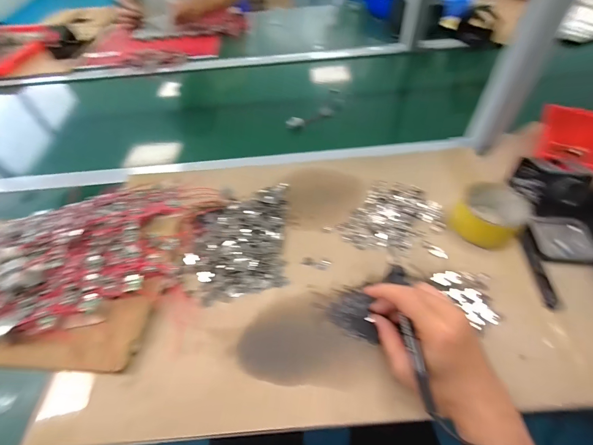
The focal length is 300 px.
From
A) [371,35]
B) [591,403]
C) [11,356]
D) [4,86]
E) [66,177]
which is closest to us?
[591,403]

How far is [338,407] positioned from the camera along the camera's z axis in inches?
12.88

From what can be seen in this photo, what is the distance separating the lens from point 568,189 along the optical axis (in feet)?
1.355

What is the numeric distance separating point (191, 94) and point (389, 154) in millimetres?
1212

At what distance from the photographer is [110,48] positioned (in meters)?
0.994

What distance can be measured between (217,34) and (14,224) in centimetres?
86.0

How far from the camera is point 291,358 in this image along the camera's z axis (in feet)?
1.179

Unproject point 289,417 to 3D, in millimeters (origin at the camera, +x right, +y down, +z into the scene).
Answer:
(-8, 209, 324)

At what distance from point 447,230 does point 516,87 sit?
24.5cm

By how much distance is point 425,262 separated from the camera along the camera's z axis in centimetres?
41.6

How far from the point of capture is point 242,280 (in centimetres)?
41.1

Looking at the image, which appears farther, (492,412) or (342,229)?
(342,229)

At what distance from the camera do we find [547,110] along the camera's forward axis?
54.0 cm

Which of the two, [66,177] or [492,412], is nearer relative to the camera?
[492,412]

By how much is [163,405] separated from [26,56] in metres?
1.189

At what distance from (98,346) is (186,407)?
0.442 ft

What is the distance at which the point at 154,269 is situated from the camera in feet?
1.345

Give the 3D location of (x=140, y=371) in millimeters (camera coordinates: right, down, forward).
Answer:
(-180, 172, 349)

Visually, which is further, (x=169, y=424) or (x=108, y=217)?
(x=108, y=217)

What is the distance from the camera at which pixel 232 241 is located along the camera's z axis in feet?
1.405

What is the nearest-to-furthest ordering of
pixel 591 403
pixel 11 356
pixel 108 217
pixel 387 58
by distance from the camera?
pixel 591 403 < pixel 11 356 < pixel 108 217 < pixel 387 58

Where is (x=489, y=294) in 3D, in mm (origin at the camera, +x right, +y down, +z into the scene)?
(249, 93, 391)

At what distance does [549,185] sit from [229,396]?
19.73 inches
